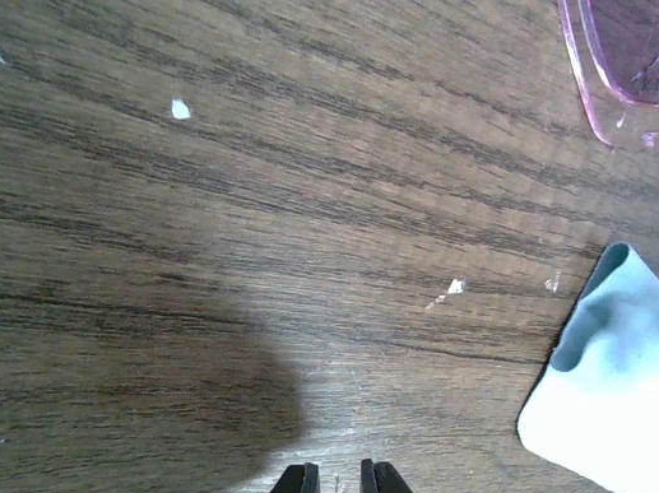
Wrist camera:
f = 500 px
Q1. how far to the light-blue cloth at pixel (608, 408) from the fingertips
A. 10.7 cm
B. 4.9 cm
A1. A

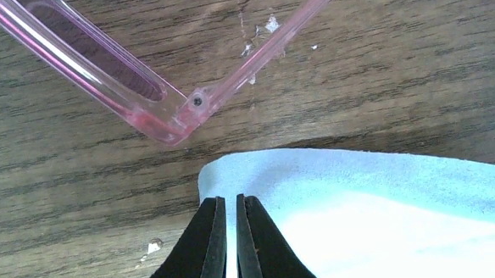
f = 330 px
Q2. how far to the light-blue cloth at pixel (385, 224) from the fingertips
A. 6.1 cm
B. 3.6 cm
A2. A

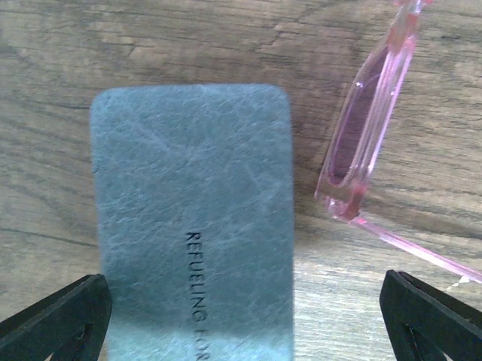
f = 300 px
Q3. how far to the grey case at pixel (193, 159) from the fingertips
A. 2.3 cm
B. 1.2 cm
C. 4.5 cm
A3. C

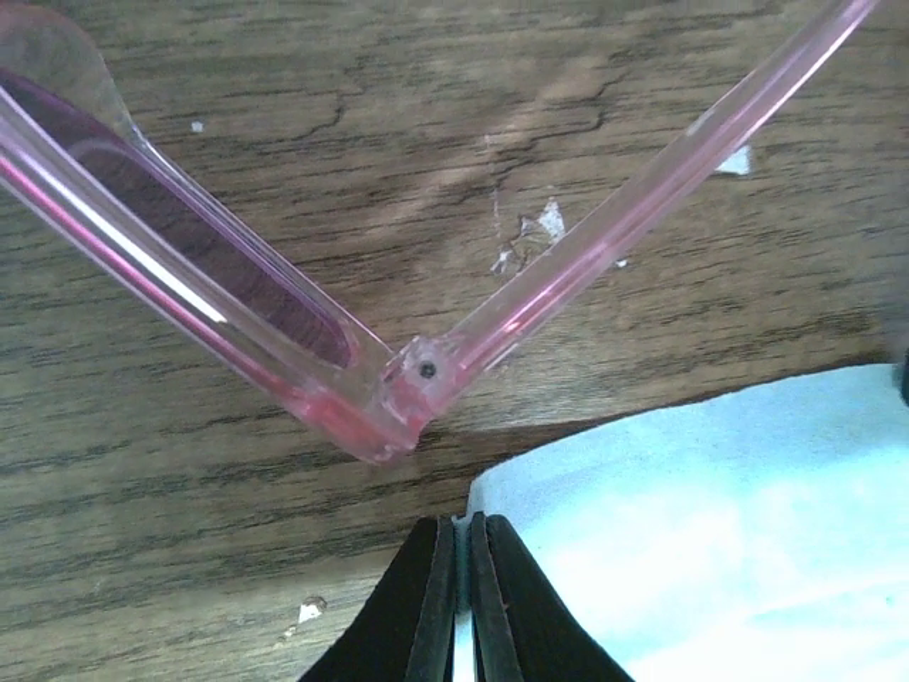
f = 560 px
Q4. how far to the light-blue cloth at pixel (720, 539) from the fingertips
A. 3.3 cm
B. 5.9 cm
A4. B

